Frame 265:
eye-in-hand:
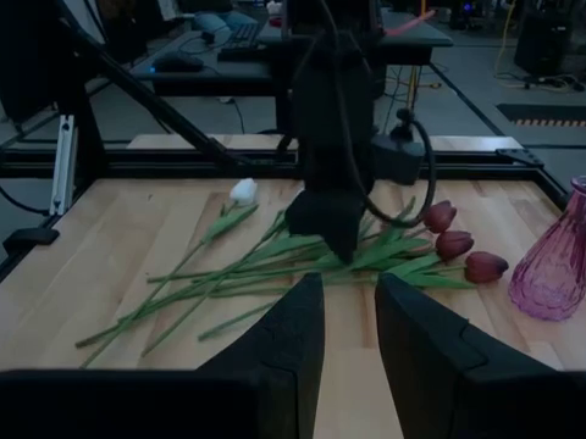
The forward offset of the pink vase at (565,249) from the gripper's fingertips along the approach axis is 25 cm.
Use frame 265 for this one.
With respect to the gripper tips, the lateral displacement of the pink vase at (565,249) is 23 cm to the right.
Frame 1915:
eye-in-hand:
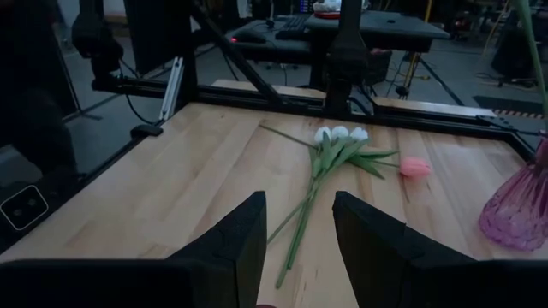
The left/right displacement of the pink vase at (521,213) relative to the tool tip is 27 cm to the right.
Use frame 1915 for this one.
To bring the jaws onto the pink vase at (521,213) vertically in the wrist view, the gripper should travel 12 cm down.
